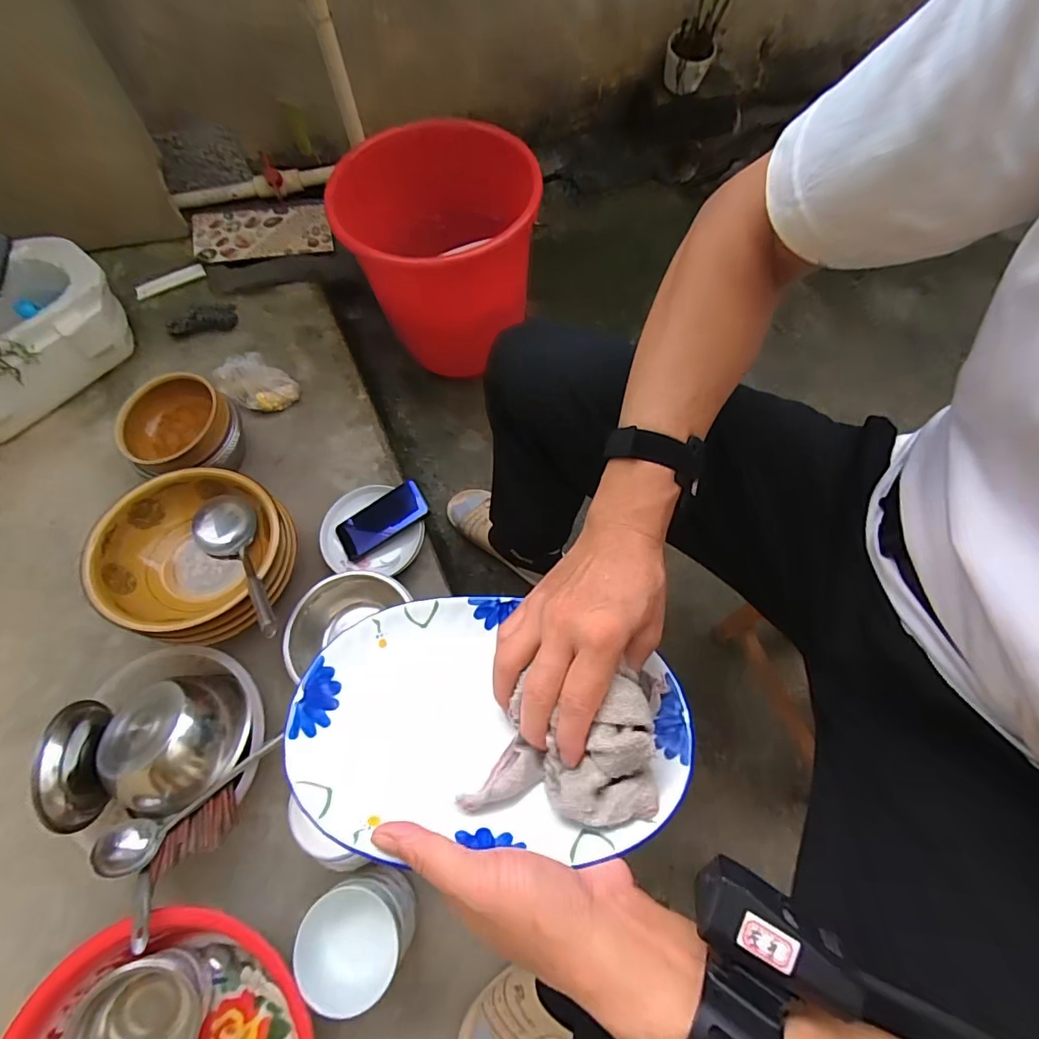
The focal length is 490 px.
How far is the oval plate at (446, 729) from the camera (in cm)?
34.6
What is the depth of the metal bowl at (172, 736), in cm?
65.7
